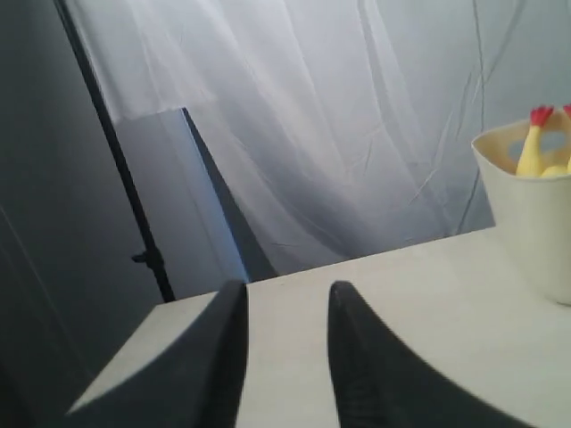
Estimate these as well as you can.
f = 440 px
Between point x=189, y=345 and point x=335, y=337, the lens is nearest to point x=189, y=345.
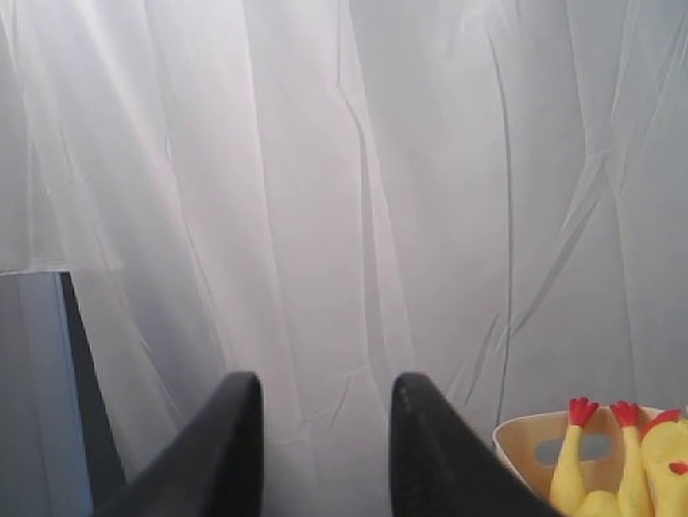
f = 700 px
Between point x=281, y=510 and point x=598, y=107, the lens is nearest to point x=598, y=107.
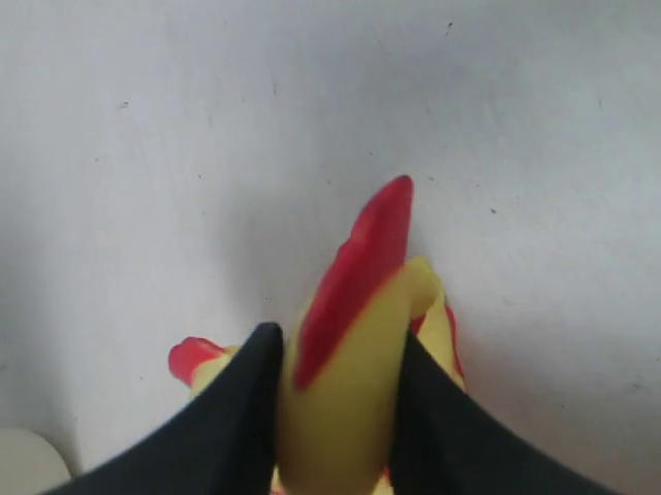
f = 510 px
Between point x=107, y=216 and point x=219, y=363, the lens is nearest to point x=219, y=363.
